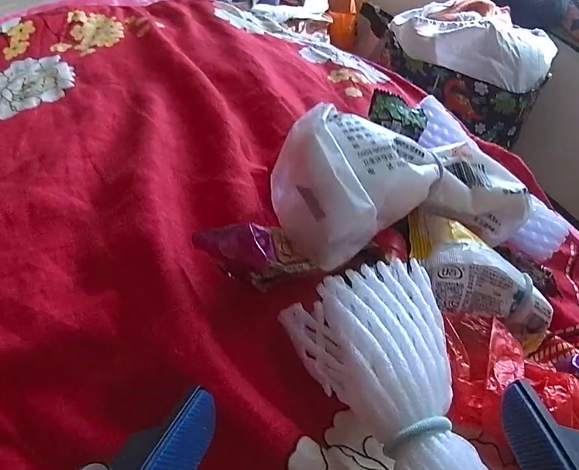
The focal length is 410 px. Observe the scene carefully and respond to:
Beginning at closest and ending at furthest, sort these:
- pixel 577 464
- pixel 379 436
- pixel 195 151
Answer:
1. pixel 577 464
2. pixel 379 436
3. pixel 195 151

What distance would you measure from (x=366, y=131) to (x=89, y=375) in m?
0.157

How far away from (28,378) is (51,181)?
11.8 centimetres

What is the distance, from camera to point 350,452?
0.448 feet

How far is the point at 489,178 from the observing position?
231 mm

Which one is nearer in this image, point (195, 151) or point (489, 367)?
point (489, 367)

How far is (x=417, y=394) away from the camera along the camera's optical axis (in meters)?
0.111

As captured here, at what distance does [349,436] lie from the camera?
0.461 feet

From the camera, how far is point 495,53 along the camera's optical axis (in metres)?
0.934

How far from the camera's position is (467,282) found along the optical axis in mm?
190

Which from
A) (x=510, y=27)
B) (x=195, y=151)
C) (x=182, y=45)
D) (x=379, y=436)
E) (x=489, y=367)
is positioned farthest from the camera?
(x=510, y=27)

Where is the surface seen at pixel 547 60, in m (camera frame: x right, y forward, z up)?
(0.771, 0.999, 0.583)

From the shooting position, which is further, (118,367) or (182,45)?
(182,45)

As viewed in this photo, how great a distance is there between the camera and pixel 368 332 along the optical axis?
0.425 ft

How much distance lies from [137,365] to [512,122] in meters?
1.249

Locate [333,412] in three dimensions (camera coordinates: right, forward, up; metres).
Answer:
(0.016, 0.147, -0.069)

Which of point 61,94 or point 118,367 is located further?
point 61,94

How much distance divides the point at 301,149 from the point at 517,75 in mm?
1080

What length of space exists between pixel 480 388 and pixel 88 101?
0.322 metres

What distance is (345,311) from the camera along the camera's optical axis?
0.140 m

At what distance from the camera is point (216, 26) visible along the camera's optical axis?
0.442 metres

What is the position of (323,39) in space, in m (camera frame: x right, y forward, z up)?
(0.098, 1.345, 0.709)

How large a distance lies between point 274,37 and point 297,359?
0.429m
